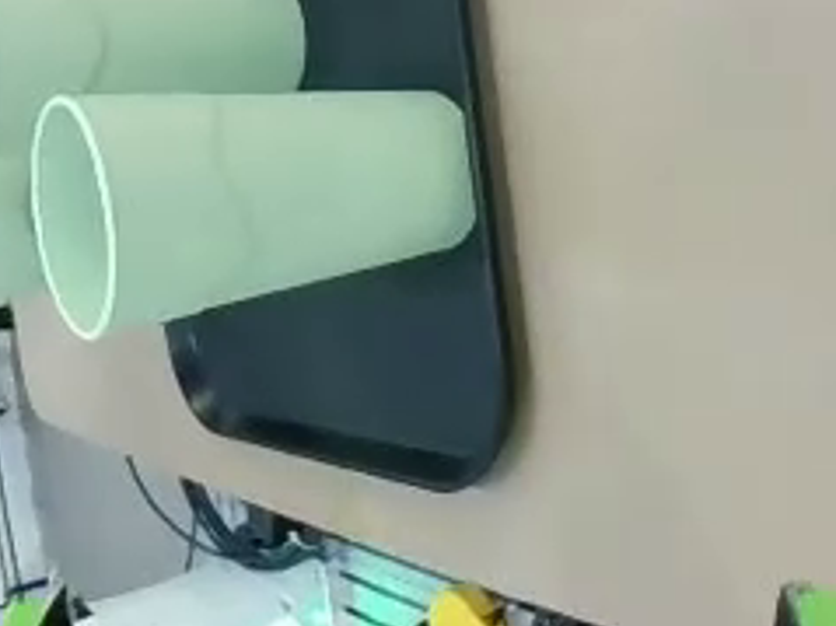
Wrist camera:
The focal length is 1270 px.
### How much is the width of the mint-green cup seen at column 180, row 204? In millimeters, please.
The mint-green cup seen at column 180, row 204: about 70 millimeters.

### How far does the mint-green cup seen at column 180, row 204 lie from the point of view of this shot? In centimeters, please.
Estimated at 41.6 centimeters.

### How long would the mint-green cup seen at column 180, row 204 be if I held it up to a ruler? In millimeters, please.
About 166 millimeters, I think.

